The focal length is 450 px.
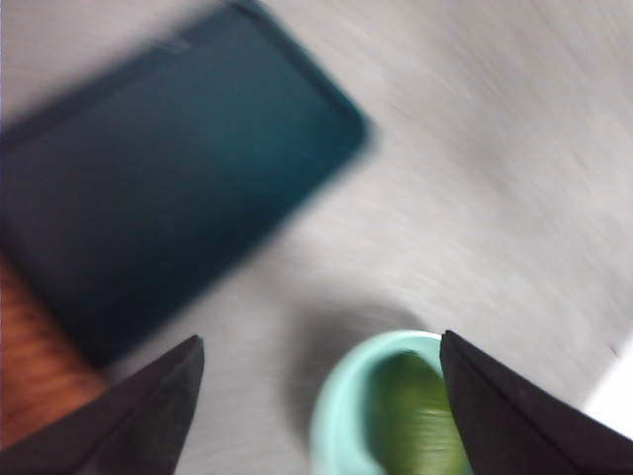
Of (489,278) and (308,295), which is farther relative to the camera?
(489,278)

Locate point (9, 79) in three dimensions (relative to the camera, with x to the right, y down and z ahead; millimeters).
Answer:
(-208, -105, 296)

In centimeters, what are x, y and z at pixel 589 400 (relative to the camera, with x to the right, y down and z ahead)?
(19.7, 12.0, 33.5)

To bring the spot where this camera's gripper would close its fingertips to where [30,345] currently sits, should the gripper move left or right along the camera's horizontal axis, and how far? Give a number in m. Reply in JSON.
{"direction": "left", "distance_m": 0.146}

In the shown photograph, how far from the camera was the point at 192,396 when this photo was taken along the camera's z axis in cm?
11.3

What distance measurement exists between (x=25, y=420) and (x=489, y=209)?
12.97 inches

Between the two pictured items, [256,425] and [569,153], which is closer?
[256,425]

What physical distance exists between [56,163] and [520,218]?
13.33 inches

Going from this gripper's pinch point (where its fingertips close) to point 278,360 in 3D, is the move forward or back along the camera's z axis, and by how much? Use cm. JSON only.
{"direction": "forward", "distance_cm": 16.9}

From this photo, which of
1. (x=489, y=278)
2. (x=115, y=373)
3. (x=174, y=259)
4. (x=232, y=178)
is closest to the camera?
(x=115, y=373)

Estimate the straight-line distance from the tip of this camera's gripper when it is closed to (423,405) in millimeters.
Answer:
158

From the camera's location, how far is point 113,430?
0.08 metres

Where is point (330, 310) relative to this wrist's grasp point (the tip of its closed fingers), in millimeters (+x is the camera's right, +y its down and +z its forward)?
(4, 20, 185)

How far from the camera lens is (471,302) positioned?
1.094 ft

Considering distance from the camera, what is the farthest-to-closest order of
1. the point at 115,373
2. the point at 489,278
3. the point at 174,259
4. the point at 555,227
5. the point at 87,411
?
1. the point at 555,227
2. the point at 489,278
3. the point at 174,259
4. the point at 115,373
5. the point at 87,411

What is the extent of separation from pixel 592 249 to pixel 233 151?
29.7 centimetres

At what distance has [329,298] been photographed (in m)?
0.31

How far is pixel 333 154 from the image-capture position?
1.108 ft

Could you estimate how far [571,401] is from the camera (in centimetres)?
33.1

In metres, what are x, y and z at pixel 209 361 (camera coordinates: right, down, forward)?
(-0.072, 0.078, 0.282)

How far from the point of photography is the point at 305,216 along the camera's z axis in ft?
1.05

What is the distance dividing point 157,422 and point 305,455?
21.1 cm

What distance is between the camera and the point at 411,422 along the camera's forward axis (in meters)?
0.25

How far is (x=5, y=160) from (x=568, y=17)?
1.593 ft

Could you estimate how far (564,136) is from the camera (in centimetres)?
39.3

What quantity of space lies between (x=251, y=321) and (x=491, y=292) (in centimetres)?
17.9

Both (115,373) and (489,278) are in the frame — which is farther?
(489,278)
